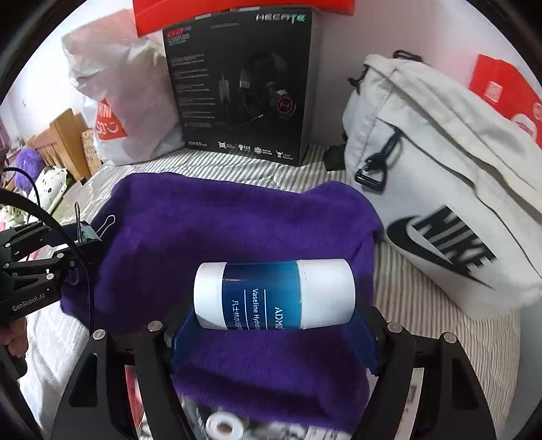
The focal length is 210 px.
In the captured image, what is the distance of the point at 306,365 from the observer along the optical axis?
0.488 ft

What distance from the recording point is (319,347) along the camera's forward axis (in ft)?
0.519

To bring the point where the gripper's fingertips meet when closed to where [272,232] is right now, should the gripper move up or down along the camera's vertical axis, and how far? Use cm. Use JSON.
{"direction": "up", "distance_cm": 3.5}

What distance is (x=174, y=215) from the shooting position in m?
0.242

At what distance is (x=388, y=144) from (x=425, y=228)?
0.287 feet

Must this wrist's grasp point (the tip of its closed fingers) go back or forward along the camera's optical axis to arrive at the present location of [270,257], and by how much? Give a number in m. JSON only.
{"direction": "forward", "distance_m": 0.082}

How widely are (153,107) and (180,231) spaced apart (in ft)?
0.703

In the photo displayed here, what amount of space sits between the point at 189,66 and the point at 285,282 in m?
0.305

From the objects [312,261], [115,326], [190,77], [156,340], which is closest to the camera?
[156,340]

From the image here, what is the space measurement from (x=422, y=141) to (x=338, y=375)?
0.218 meters

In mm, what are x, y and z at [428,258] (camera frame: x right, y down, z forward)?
(160, 30, 174)

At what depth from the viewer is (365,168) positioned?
184mm

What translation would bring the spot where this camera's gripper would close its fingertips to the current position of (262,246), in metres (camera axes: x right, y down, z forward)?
(-0.015, -0.020, 0.089)

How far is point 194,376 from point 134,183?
25.8 cm

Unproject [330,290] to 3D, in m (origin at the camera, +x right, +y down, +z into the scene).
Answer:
(0.024, 0.026, 0.086)

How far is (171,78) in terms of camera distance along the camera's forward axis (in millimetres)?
224

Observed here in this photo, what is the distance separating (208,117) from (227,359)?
31.7 cm

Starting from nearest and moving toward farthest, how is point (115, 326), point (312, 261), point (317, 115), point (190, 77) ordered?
point (312, 261) → point (115, 326) → point (190, 77) → point (317, 115)

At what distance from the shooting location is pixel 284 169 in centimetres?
30.7

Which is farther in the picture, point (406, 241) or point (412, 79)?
point (406, 241)

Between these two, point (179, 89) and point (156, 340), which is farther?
point (179, 89)

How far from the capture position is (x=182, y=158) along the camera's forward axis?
0.326 m

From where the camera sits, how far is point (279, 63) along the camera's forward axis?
18.6 cm

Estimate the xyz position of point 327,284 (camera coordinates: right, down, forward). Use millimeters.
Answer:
(23, 24, 87)

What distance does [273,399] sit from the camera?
5.10 inches

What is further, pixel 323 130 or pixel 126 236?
pixel 323 130

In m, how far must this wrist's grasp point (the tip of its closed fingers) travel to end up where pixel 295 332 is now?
0.068
